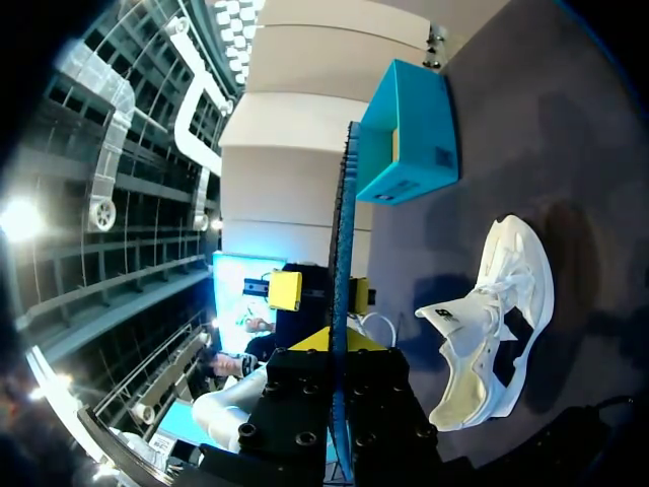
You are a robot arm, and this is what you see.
How far apart are the surface at column 300, row 125 and the surface at column 294, row 303 in real space, point to point?
(A) 1822 mm
(B) 1074 mm
-> (A)
closer one? the surface at column 300, row 125 / the surface at column 474, row 237
(A) the surface at column 474, row 237
(B) the surface at column 300, row 125
-> (A)
3000 mm: is the surface at column 297, row 155 farther than that from the camera?
(A) No
(B) Yes
-> (A)
How far back from the surface at column 467, row 392 is the surface at column 182, row 294 along the optical axis?
(A) 13842 mm
(B) 8934 mm
(C) 5767 mm
-> (C)
How far off is the surface at column 294, row 303 from whoever took this picture?
(A) 203 mm
(B) 129 mm
-> (B)
